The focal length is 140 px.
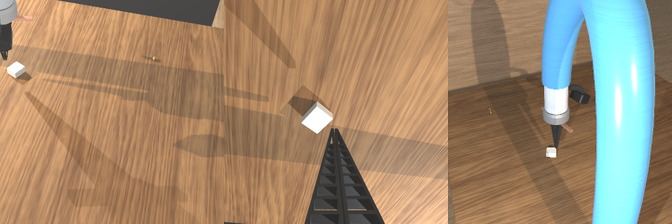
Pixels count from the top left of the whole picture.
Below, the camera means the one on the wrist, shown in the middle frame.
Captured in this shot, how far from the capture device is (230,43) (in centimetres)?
12.4

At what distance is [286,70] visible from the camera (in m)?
0.139

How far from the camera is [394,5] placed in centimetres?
12.3

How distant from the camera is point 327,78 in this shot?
14.7 cm

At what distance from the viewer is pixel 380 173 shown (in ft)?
0.728

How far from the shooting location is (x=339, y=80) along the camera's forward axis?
5.86 inches

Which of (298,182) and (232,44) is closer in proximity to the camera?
(232,44)

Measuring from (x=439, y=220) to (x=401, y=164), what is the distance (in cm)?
20.4

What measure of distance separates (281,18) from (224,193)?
0.873ft

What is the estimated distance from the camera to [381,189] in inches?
9.49

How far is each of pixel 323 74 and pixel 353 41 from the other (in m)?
0.041

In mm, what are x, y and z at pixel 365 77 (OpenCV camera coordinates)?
(31, -36, 150)

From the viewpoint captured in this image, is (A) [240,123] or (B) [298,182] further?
(B) [298,182]

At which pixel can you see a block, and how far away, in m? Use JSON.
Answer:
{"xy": [317, 118], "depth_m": 0.152}

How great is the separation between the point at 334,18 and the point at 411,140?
0.568 ft

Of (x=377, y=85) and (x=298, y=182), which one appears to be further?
(x=298, y=182)

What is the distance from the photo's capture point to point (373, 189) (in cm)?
23.9

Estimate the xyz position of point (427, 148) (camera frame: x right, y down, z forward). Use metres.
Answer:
(0.126, 0.050, 0.204)
